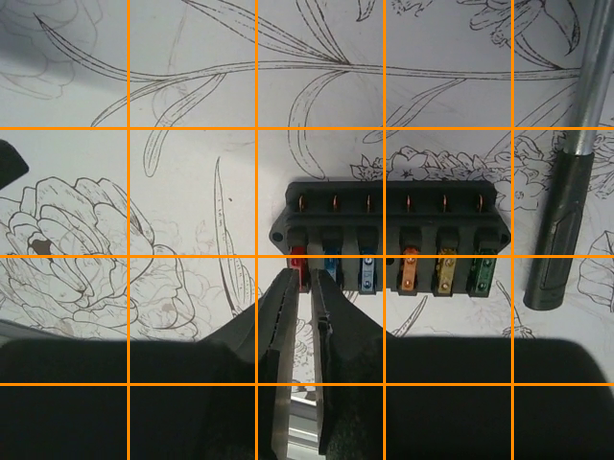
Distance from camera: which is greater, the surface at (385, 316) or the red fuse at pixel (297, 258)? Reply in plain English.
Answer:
For the surface at (385, 316) versus the red fuse at pixel (297, 258), the deeper object is the surface at (385, 316).
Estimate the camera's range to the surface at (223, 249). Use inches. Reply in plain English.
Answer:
The estimated depth of the surface at (223, 249) from the camera is 8.1 inches.
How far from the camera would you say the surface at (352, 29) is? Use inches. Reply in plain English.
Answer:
In camera coordinates, the surface at (352, 29) has a depth of 5.8 inches.
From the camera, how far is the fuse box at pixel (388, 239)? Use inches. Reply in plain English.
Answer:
By my estimate, the fuse box at pixel (388, 239) is 6.3 inches from the camera.
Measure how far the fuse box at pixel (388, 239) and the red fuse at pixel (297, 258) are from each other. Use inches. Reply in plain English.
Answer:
The actual distance between the fuse box at pixel (388, 239) and the red fuse at pixel (297, 258) is close to 1.6 inches.
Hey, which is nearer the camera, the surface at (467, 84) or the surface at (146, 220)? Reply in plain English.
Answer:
Of the surface at (467, 84) and the surface at (146, 220), the one in front from the camera's view is the surface at (467, 84).
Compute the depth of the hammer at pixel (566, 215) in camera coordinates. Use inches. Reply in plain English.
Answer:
The camera sees the hammer at pixel (566, 215) at a depth of 6.3 inches.
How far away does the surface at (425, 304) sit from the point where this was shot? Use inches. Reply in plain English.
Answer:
The camera is separated from the surface at (425, 304) by 8.2 inches.
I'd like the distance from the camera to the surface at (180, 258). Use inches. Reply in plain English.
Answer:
Along the camera's viewing axis, the surface at (180, 258) is 8.4 inches out.
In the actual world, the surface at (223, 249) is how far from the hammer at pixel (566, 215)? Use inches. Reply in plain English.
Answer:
The actual distance between the surface at (223, 249) and the hammer at pixel (566, 215) is close to 6.5 inches.
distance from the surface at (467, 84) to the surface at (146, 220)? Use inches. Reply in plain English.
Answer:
Taking depth into account, the surface at (467, 84) and the surface at (146, 220) are 6.6 inches apart.
